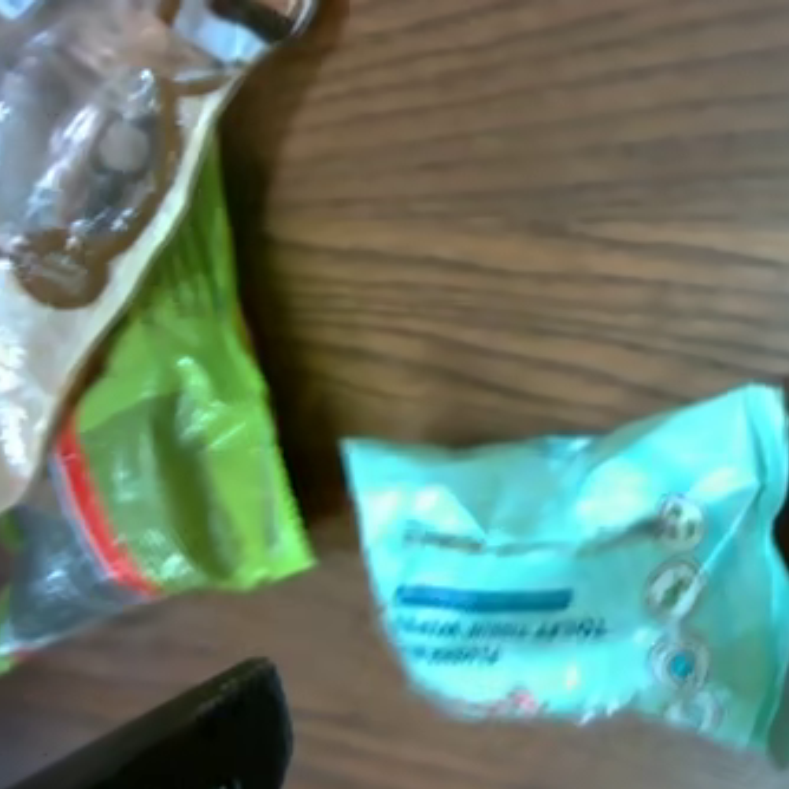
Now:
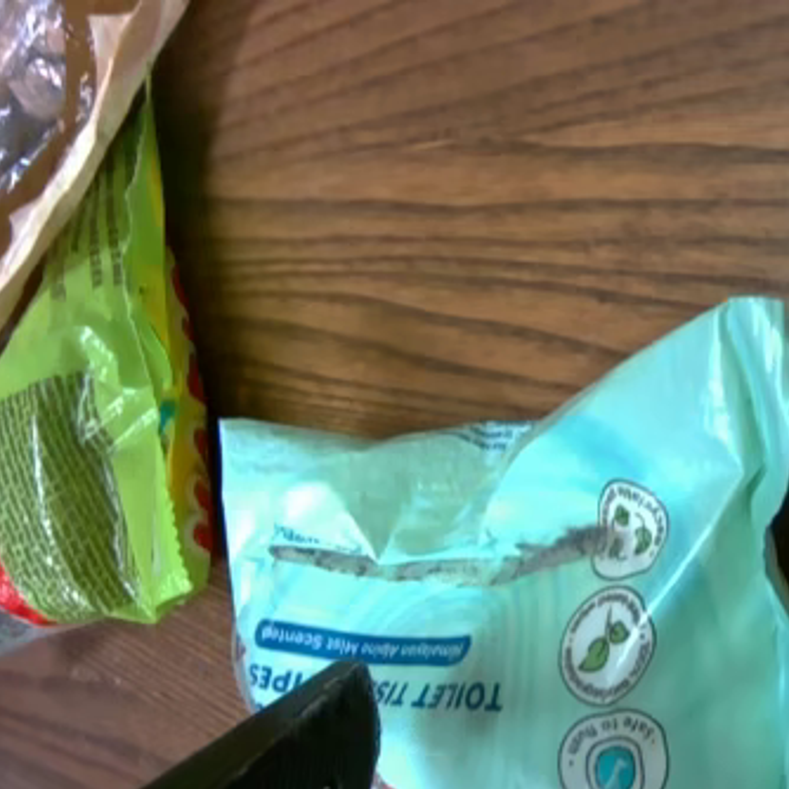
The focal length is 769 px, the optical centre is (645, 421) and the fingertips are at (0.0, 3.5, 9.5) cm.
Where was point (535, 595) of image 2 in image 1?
[617, 563]
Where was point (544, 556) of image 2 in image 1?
[619, 538]
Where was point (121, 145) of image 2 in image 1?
[197, 196]
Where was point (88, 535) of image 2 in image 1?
[195, 523]
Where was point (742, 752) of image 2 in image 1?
[755, 650]
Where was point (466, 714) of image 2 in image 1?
[581, 637]
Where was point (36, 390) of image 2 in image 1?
[144, 408]
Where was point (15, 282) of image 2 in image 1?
[116, 316]
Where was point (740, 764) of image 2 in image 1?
[753, 657]
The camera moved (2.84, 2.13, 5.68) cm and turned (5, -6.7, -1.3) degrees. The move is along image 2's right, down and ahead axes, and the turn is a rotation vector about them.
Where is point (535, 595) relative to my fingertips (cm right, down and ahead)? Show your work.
In image 1: (617, 563)
Lens distortion: small
Without the rotation = (617, 563) rotated by (-5, 6.7, 1.3) degrees = (703, 635)
Disparity in x = 703 - 535 = 168 px
Pixels from centre = 703 - 645 = 58 px
Depth = (focal length × move right - pixels from centre × move ahead) / disparity = (769 × 2.84 - 58 × 5.68) / 168 = (2183.96 - 329.44) / 168 = 1854.52 / 168 = 11.0 cm
Right of the camera = (x - centre x) × depth / focal length = (535 - 645) × 11.0 / 769 = -1.6 cm
Down from the camera = (y - centre y) × depth / focal length = (595 - 421) × 11.0 / 769 = 2.5 cm
Offset = (right, down, depth) - fingertips = (-1.6, 2.5, 11.0) - (0.0, 3.5, 9.5) = (-1.6, -1.0, 1.5) cm
If I closed now, would that point be between the fingertips? no
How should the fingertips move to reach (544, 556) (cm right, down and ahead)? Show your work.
In image 1: (619, 538)
Lens distortion: small
Without the rotation = (619, 538) rotated by (-5, 6.7, 1.3) degrees = (706, 609)
Disparity in x = 706 - 544 = 162 px
Pixels from centre = 706 - 645 = 61 px
Depth = (focal length × move right - pixels from centre × move ahead) / disparity = (769 × 2.84 - 61 × 5.68) / 162 = (2183.96 - 346.48) / 162 = 1837.48 / 162 = 11.3 cm
Right of the camera = (x - centre x) × depth / focal length = (544 - 645) × 11.3 / 769 = -1.5 cm
Down from the camera = (y - centre y) × depth / focal length = (556 - 421) × 11.3 / 769 = 2.0 cm
Offset = (right, down, depth) - fingertips = (-1.5, 2.0, 11.3) - (0.0, 3.5, 9.5) = (-1.5, -1.5, 1.8) cm
If I closed now, would that point be between the fingertips? no
